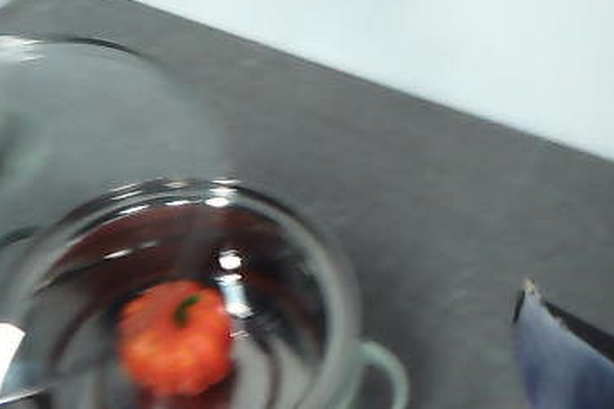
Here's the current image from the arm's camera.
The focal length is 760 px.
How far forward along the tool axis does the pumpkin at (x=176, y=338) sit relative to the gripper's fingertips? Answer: Roughly 12.2 inches.
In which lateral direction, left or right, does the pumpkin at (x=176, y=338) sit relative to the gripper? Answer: Left, judging by the image.
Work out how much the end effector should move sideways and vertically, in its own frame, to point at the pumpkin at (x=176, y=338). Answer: It's 1.9 inches left and 8.5 inches down in the gripper's frame.
